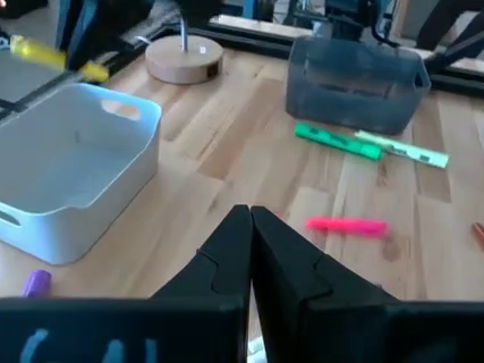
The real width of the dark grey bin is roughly 184 millimetres.
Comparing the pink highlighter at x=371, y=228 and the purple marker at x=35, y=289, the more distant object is the pink highlighter.
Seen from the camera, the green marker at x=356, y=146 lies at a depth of 495 millimetres.
